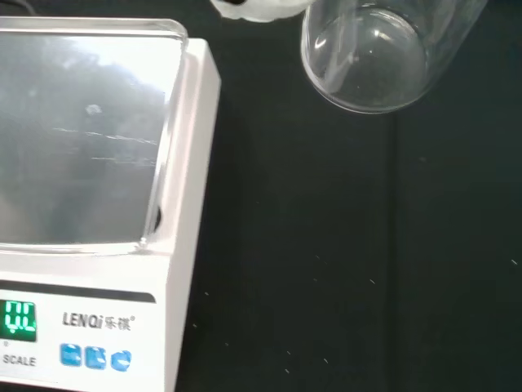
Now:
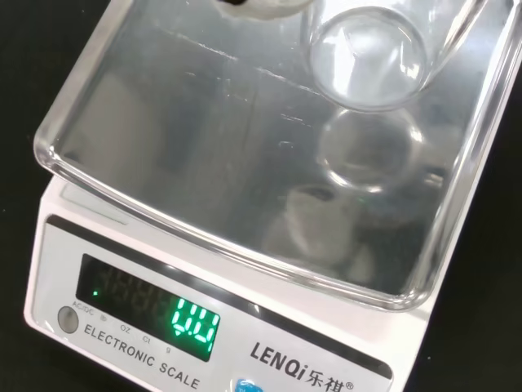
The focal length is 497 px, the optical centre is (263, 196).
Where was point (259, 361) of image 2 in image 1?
[70, 325]
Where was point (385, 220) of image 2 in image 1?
[122, 200]
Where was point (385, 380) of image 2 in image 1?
[152, 304]
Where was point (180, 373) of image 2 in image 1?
[19, 358]
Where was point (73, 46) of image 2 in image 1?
out of view
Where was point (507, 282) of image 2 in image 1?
[244, 226]
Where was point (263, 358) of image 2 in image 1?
[72, 322]
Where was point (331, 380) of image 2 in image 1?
[120, 319]
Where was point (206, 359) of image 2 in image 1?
[34, 340]
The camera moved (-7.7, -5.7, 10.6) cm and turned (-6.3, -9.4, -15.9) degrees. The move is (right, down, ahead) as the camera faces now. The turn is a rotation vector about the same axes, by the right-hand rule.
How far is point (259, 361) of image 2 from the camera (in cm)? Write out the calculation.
In image 1: (70, 325)
Lens distortion: small
With the camera's turn undone = (70, 325) rotated by (6.3, 9.4, 15.9) degrees = (142, 221)
Shift in y = 221 - 361 = -140 px
Pixels from centre = 221 - 196 = 25 px
Depth = (focal length · move down - pixels from centre · move ahead) / shift = (497 · (-5.7) - 25 · 10.6) / (-140) = (-2832.9 - 265) / (-140) = -3097.9 / (-140) = 22.1 cm
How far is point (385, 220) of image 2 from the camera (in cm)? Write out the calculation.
In image 1: (122, 200)
Lens distortion: small
With the camera's turn undone = (122, 200) rotated by (6.3, 9.4, 15.9) degrees = (217, 120)
Shift in x = 217 - 385 = -168 px
Pixels from centre = 217 - 263 = -46 px
Depth = (focal length · move right - pixels from centre · move ahead) / shift = (497 · (-7.7) - (-46) · 10.6) / (-168) = (-3826.9 - (-487.6)) / (-168) = -3339.3 / (-168) = 19.9 cm
